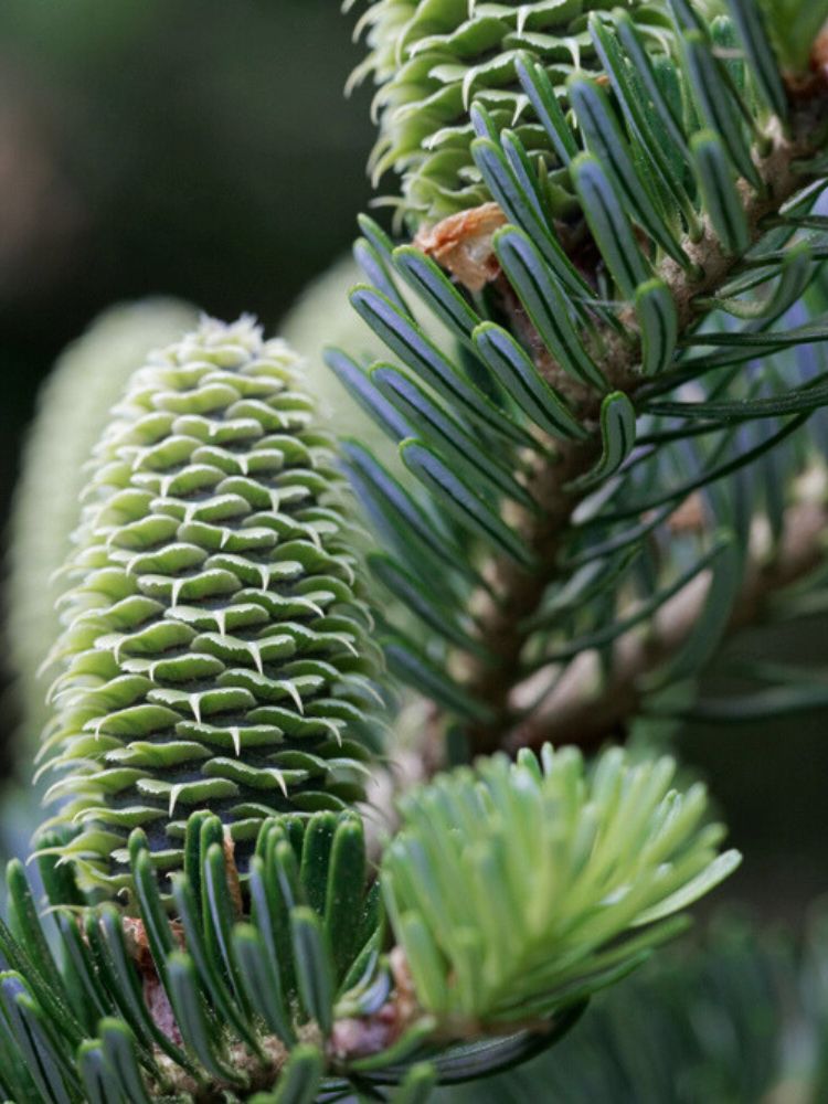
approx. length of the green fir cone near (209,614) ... 5.6 cm
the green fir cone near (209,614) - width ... 3.1 cm
